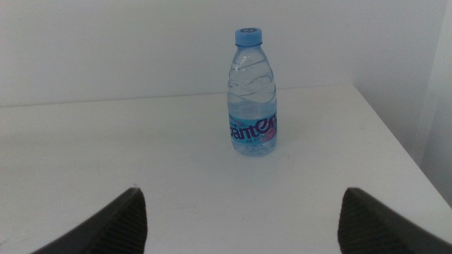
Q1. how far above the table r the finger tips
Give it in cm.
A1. 17 centimeters

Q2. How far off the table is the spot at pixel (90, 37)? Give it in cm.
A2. 13 centimeters

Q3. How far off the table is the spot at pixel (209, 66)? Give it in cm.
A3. 6 centimeters

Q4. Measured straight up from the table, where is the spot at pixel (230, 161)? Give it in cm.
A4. 0 centimeters

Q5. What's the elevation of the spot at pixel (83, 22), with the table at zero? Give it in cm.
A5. 16 centimeters

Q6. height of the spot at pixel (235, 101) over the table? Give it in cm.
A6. 9 centimeters

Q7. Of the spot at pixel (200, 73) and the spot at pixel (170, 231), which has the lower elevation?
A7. the spot at pixel (170, 231)

